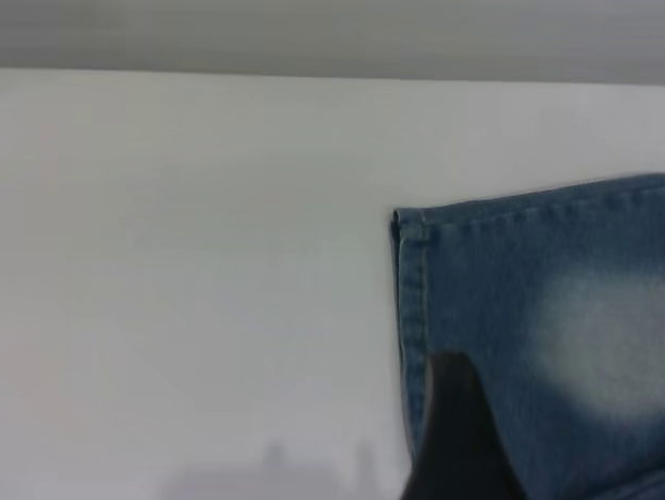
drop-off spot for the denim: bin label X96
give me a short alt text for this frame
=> Folded blue denim on a white table
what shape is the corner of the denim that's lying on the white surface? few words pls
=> Roughly a right angle
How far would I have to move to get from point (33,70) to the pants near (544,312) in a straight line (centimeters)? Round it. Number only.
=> 39
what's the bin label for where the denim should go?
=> The denim should go to the bin labelled X96.
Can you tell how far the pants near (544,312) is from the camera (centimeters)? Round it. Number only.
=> 42
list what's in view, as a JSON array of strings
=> ["blue denim garment", "white surface", "dark gripper finger", "grey strip in the background"]
